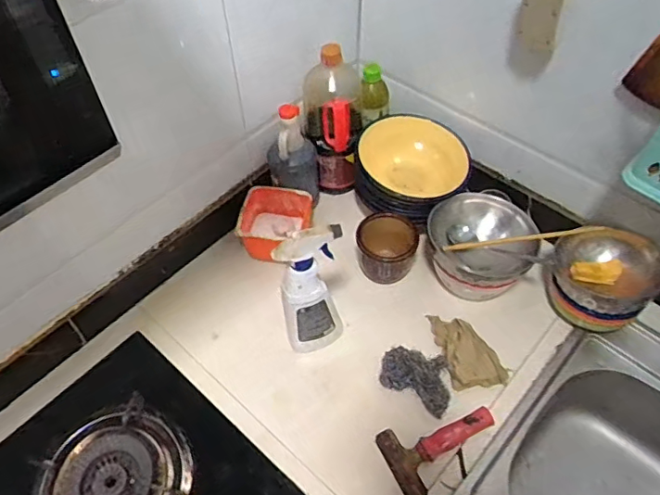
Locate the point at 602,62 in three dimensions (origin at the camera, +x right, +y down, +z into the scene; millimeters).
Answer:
(355, -241, 717)

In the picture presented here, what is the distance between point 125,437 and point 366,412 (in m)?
0.342

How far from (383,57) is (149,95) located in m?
0.446

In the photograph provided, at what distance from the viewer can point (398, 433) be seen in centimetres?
77.6

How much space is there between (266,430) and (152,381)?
188mm

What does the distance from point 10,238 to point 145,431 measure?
34.1 cm

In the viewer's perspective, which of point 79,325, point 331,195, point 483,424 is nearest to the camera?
point 483,424

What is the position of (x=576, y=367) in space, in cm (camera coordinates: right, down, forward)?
(39.1, 19.1, 87.3)

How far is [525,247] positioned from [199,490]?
58.7cm

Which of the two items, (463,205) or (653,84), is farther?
(463,205)

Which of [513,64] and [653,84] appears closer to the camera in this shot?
[653,84]

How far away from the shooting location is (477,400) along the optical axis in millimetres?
799

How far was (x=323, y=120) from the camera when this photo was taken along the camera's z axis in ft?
3.100

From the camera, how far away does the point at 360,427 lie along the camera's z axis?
0.788 meters

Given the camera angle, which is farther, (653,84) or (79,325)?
(79,325)

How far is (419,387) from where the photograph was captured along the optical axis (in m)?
0.801

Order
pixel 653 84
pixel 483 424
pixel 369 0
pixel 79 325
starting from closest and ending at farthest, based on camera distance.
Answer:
pixel 653 84, pixel 483 424, pixel 79 325, pixel 369 0

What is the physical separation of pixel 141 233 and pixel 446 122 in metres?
0.562

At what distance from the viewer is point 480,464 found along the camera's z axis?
2.477 ft

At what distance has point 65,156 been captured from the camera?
0.575 meters

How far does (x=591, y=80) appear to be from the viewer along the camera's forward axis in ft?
2.478

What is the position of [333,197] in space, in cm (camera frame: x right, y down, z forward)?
(0.6, -9.3, 102.3)

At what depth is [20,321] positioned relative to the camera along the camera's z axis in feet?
2.653
